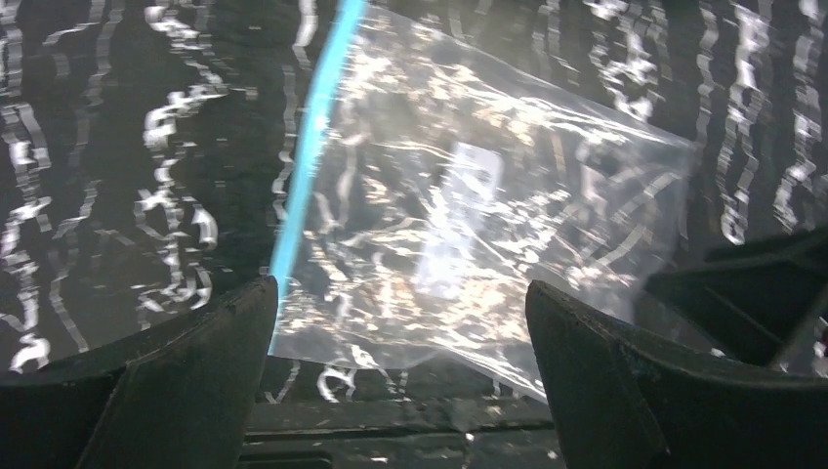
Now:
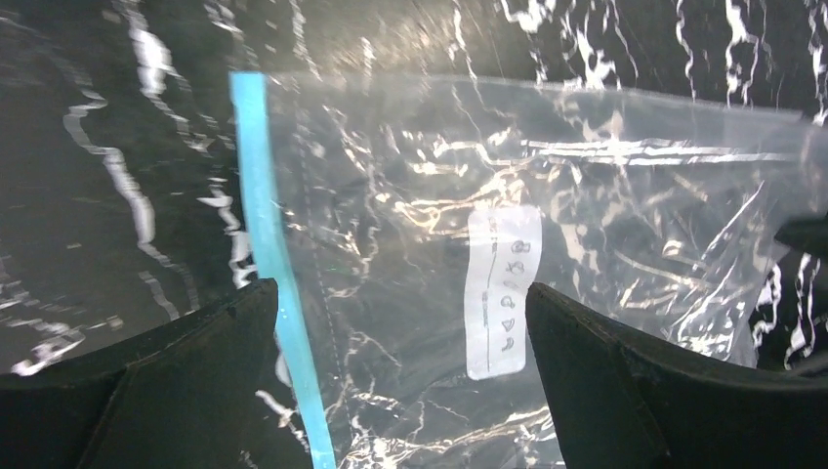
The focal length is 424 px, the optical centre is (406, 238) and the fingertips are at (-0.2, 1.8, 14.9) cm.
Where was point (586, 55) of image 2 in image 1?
[631, 49]
